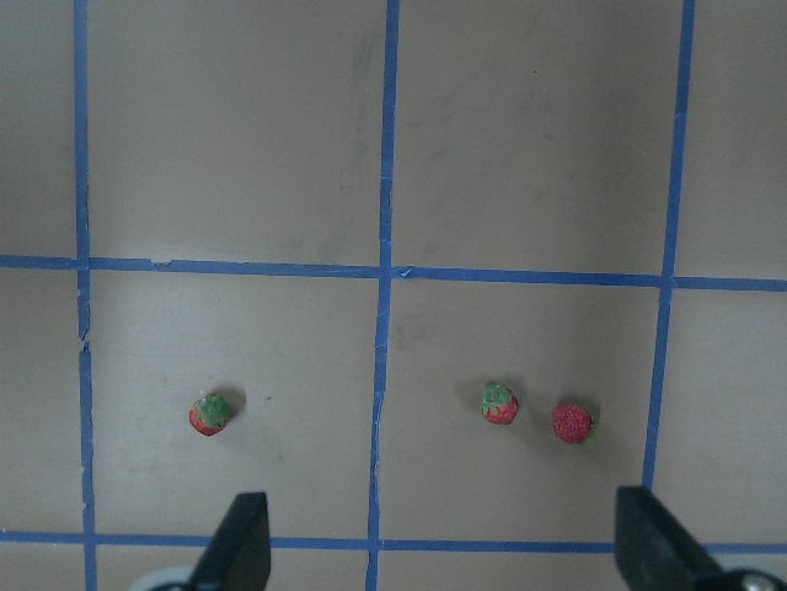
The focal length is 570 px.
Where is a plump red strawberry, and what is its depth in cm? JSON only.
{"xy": [572, 421], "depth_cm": 46.5}
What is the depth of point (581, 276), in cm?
47.7
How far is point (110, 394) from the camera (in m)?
0.47
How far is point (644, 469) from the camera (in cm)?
49.9
